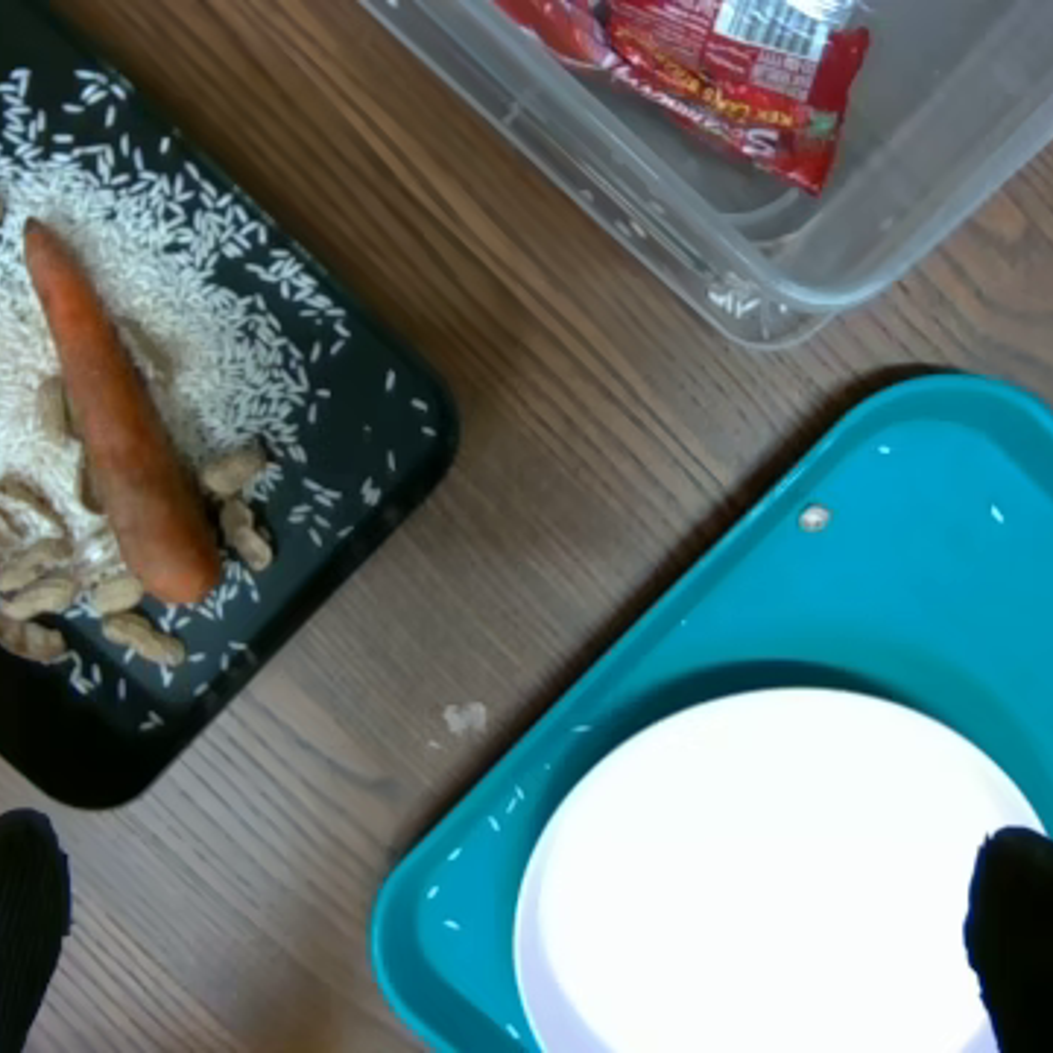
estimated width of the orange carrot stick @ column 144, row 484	1.0 inches
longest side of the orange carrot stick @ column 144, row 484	5.3 inches
